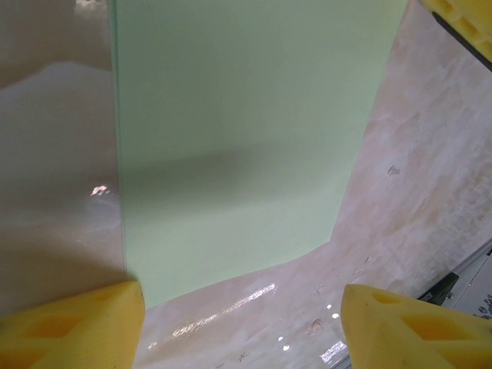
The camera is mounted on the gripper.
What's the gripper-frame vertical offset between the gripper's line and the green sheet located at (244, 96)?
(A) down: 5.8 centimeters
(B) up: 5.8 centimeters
B
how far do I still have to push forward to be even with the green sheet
1.6 centimeters
